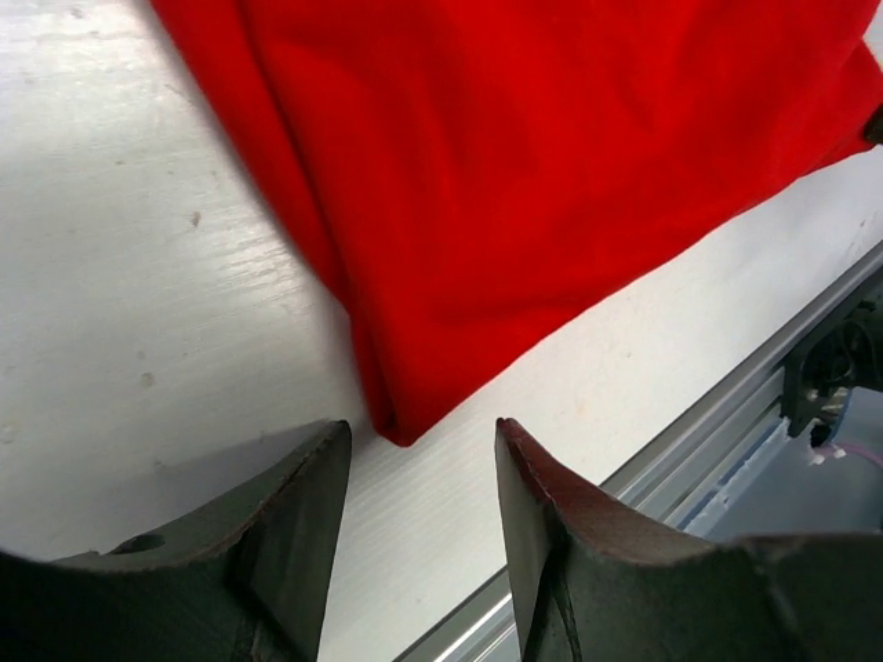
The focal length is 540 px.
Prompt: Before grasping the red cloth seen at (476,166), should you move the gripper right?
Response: yes

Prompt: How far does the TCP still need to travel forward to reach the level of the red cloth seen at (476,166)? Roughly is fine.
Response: 5 centimetres

